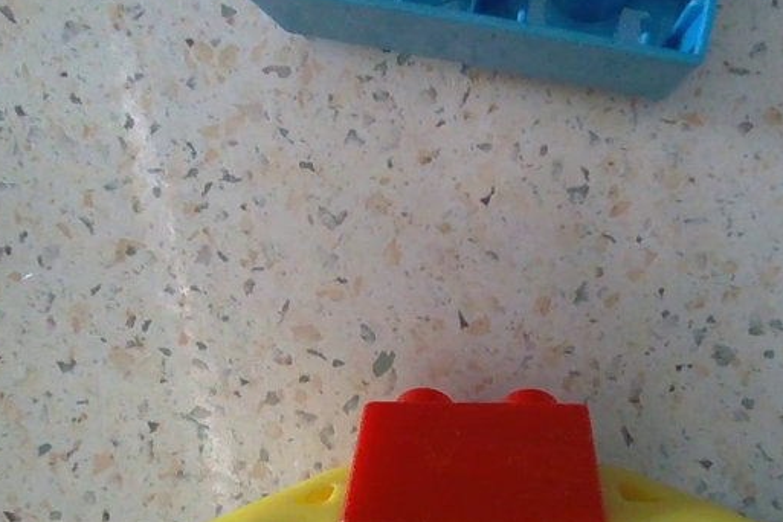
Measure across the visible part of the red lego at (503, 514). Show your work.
Real size ≈ 3.0 cm
Endpoints: (344, 514), (603, 514)
Apparent size = 603 − 344 = 259 px
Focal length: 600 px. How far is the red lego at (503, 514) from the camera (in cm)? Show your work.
Depth = focal length × real size ÷ apparent size = 600 × 3.0 ÷ 259 = 6.9 cm
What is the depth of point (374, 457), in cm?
7.5
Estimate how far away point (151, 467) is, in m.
0.11
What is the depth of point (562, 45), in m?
0.08
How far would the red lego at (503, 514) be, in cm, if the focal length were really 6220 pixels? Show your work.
Depth = focal length × real size ÷ apparent size = 6220 × 3.0 ÷ 259 = 72.0 cm
